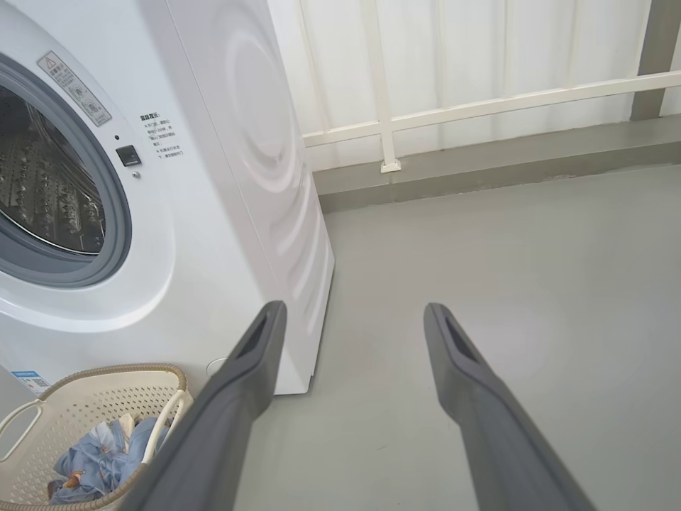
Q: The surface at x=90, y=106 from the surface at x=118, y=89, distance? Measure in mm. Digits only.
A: 55
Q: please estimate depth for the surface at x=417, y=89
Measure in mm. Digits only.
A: 1138
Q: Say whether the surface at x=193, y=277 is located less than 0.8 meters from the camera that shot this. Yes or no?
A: Yes
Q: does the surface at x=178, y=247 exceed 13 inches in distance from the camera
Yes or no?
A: Yes
